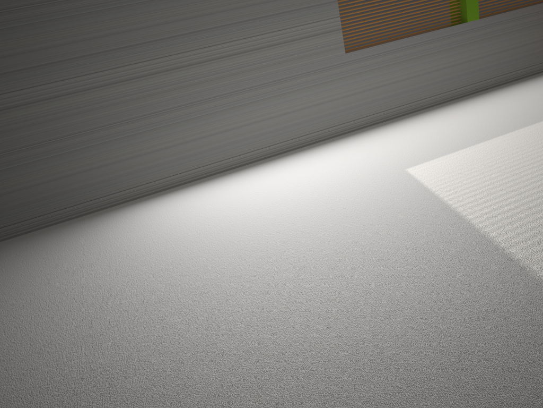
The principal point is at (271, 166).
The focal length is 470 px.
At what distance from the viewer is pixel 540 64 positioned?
465 centimetres

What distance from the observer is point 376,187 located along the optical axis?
284cm

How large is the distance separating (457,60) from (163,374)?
12.3ft

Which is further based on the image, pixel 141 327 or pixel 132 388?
pixel 141 327

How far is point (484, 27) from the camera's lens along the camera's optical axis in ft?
14.1

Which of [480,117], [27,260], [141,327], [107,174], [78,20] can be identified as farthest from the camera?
[480,117]

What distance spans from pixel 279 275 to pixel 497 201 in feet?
3.86

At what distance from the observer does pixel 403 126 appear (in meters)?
3.92

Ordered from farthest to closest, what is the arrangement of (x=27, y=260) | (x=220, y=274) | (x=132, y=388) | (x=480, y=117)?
(x=480, y=117) > (x=27, y=260) > (x=220, y=274) > (x=132, y=388)

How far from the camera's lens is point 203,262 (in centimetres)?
239

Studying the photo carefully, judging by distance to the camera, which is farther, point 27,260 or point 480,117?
point 480,117

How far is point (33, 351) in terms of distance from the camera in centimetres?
196

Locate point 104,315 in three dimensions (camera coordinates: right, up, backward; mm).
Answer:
(-752, -668, -2108)

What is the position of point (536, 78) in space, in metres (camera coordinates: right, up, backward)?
(2.55, 0.85, -4.52)

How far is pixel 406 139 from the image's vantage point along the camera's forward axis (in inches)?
141

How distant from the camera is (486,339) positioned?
1.51 metres

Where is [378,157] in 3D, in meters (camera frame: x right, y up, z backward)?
(0.76, 0.06, -3.33)

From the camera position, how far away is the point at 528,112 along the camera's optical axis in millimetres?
3594

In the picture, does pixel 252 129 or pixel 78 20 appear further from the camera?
pixel 252 129

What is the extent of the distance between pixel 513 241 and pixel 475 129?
164 centimetres

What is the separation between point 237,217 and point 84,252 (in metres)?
0.93

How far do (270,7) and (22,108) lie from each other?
1895 millimetres

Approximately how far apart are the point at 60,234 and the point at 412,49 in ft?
10.4
